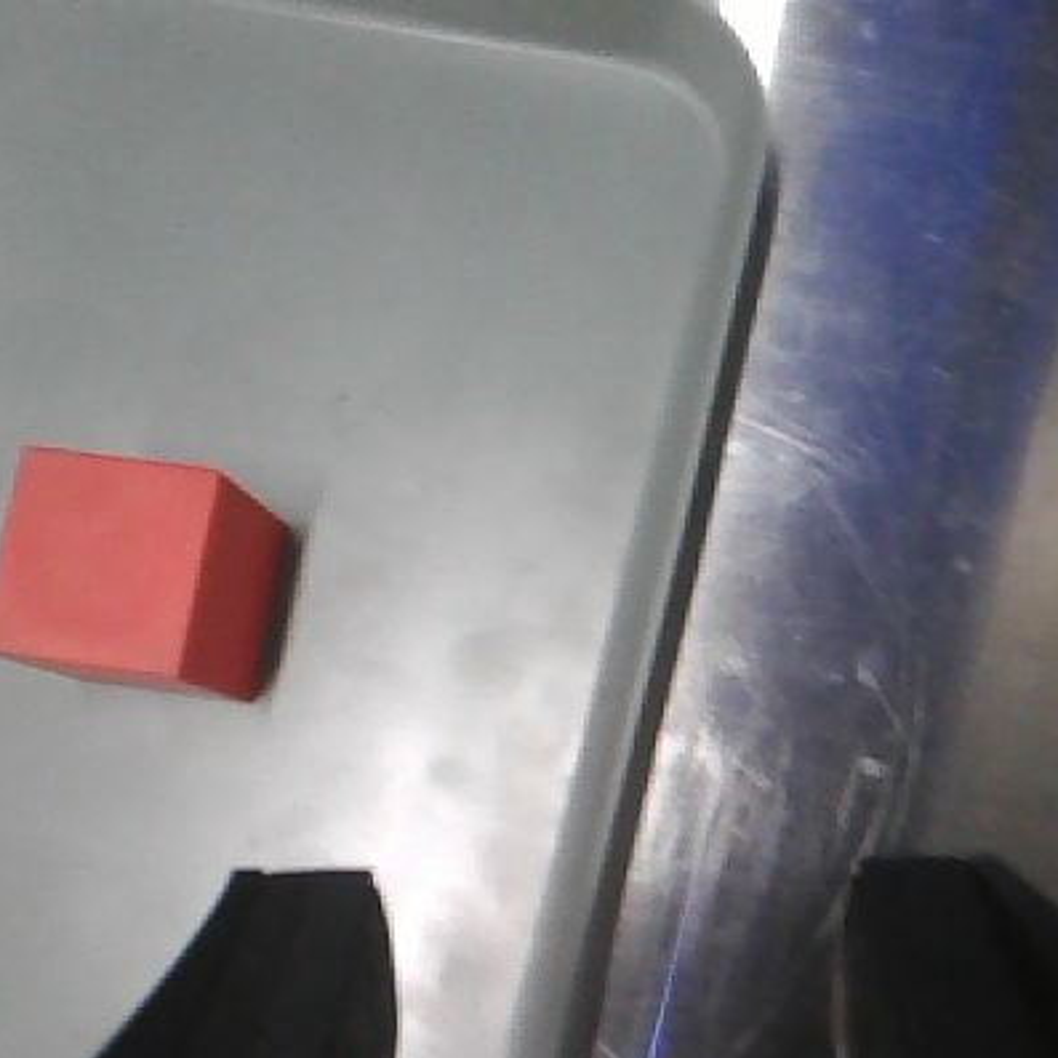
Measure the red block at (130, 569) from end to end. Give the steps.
Actual size ≈ 4.8 cm
Edge pixels: (1, 548), (274, 594)
Size in the image = √((274 − 1)² + (594 − 548)²) = 277 px
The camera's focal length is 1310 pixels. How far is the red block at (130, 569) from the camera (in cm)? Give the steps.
Depth = focal length × actual size / size in the image = 1310 × 4.8 / 277 = 22.7 cm
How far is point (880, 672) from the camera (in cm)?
23.8
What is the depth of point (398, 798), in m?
0.244
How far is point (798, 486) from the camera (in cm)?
24.7
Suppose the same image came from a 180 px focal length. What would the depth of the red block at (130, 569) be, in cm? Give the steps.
Depth = focal length × actual size / size in the image = 180 × 4.8 / 277 = 3.1 cm
